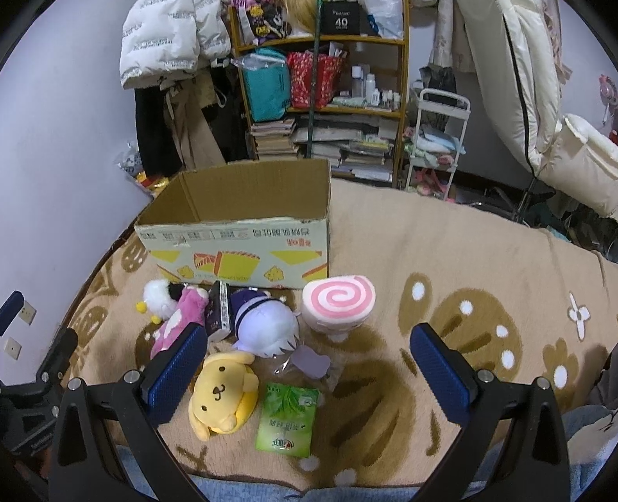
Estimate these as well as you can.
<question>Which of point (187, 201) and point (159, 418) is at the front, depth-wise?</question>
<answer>point (159, 418)</answer>
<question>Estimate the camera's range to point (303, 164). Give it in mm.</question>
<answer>327</answer>
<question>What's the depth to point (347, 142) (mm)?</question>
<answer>993</answer>
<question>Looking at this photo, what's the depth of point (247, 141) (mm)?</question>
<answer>1061</answer>
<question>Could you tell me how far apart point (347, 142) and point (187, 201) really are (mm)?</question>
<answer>833</answer>
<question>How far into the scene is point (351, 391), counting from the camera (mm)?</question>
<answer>224</answer>
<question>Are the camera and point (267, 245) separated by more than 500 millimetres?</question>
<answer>Nope.</answer>
